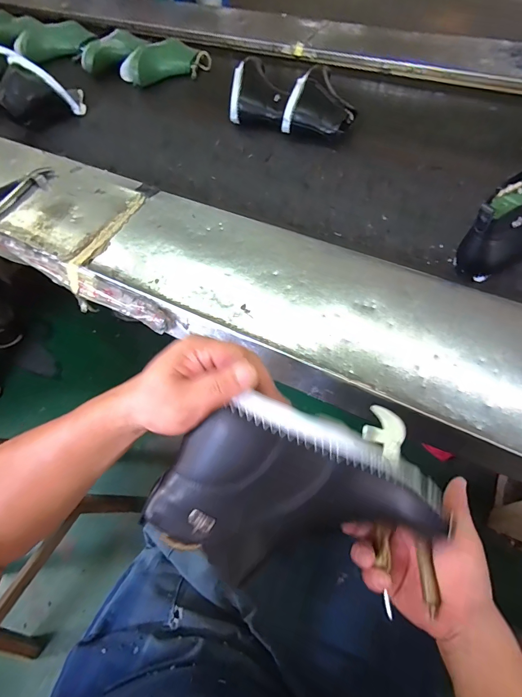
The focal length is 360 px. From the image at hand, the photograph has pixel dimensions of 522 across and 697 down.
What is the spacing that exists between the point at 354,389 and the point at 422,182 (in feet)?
1.670

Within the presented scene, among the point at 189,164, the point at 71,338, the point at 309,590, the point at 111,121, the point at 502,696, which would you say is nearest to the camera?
the point at 502,696

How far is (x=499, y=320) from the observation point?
1.599ft

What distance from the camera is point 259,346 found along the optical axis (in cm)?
50.1

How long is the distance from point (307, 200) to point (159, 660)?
0.759 meters

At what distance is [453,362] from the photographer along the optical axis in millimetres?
469

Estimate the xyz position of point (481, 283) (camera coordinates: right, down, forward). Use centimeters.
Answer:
(35.9, -10.5, 58.0)

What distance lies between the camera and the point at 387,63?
0.966 metres

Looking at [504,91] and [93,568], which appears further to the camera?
[93,568]

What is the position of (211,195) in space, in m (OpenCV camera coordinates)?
(-0.103, -0.320, 0.748)

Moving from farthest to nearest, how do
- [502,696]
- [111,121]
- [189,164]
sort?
[111,121]
[189,164]
[502,696]

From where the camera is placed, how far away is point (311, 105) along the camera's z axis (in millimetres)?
786

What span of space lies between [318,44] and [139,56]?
1.667ft

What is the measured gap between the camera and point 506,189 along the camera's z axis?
1.695 feet

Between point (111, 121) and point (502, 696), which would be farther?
point (111, 121)

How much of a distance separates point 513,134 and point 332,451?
920 mm

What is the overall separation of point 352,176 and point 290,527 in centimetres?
68.2

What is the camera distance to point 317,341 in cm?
50.1

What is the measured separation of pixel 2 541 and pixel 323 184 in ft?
2.470

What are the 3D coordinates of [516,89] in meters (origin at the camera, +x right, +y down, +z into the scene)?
(0.613, -0.619, 0.855)

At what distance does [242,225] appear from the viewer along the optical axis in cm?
62.6

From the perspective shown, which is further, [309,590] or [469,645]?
[309,590]

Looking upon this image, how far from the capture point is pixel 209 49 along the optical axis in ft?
3.494
